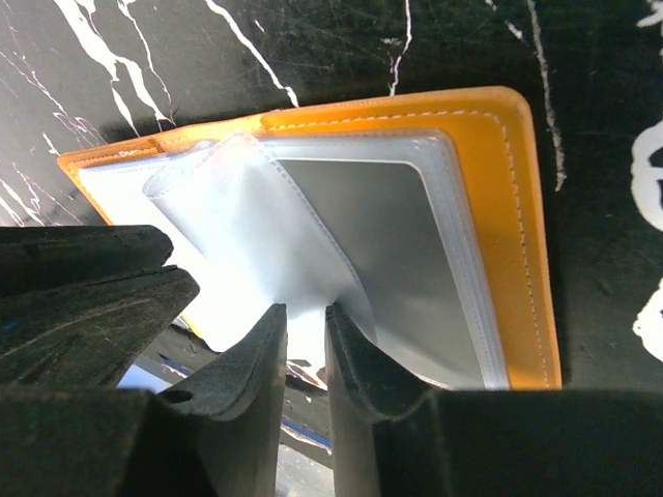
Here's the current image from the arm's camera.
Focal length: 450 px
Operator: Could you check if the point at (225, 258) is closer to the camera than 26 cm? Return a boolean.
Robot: True
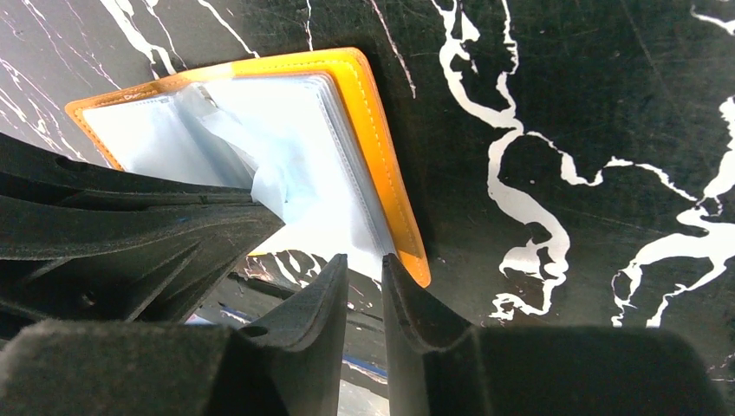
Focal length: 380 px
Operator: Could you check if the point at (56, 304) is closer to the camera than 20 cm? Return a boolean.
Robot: True
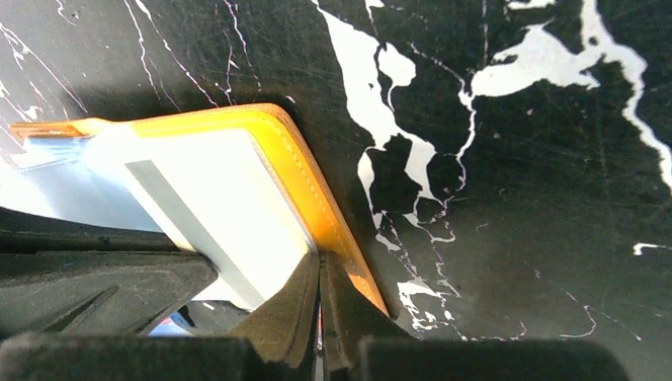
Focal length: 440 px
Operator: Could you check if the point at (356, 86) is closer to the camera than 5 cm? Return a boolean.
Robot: False
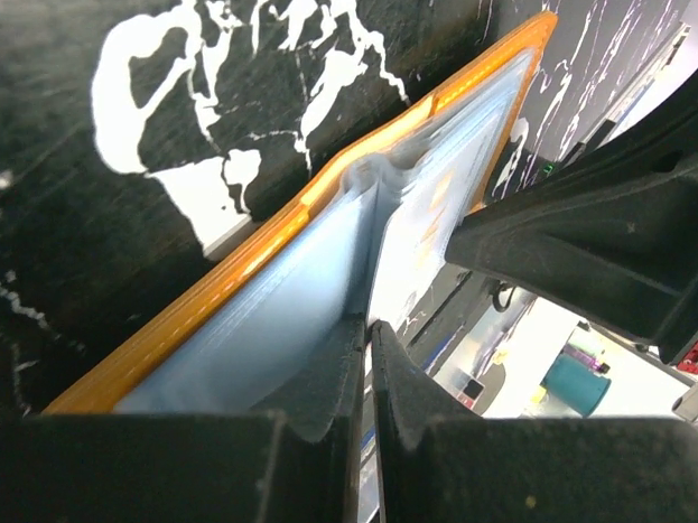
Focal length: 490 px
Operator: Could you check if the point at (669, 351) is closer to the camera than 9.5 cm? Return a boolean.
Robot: False
